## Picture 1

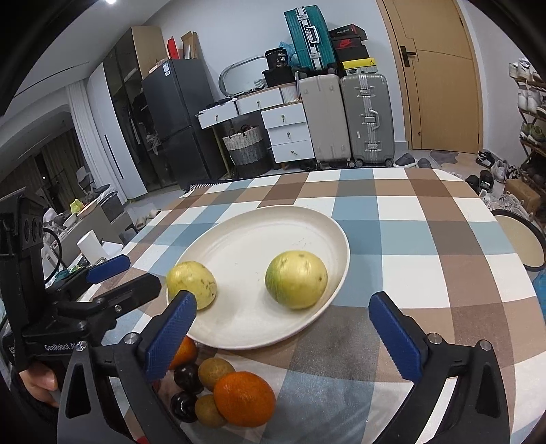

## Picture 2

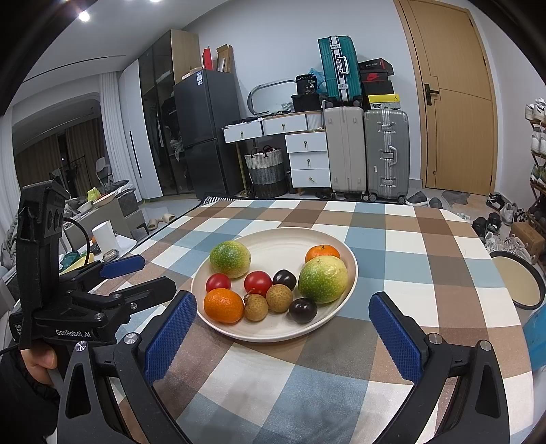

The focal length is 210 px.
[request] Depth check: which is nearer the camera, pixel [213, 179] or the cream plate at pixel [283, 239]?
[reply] In the comparison between pixel [213, 179] and the cream plate at pixel [283, 239], the closer to the camera is the cream plate at pixel [283, 239].
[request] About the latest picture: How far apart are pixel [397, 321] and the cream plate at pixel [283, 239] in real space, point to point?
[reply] A straight line from pixel [397, 321] to the cream plate at pixel [283, 239] would be 26.3cm long.
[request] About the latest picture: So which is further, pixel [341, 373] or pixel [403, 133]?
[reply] Of pixel [341, 373] and pixel [403, 133], the one with the larger depth is pixel [403, 133].
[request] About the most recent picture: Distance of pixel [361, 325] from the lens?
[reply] Pixel [361, 325] sits 18.6cm from the camera.
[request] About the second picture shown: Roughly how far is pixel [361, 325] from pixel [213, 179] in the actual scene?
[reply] A string stretched from pixel [361, 325] to pixel [213, 179] would measure 230.2cm.
